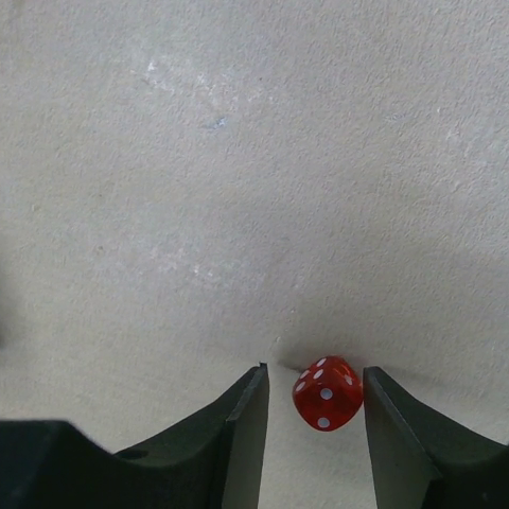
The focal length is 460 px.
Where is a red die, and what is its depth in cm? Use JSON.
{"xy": [329, 395], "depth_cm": 14.8}
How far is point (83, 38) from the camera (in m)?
0.140
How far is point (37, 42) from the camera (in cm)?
14.2
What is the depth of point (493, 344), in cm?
15.0
